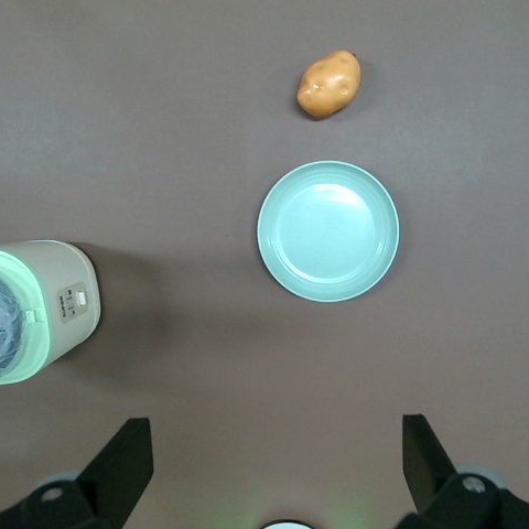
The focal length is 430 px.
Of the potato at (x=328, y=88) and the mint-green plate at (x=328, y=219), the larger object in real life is the mint-green plate.
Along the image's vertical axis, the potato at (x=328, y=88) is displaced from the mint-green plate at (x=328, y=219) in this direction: up.
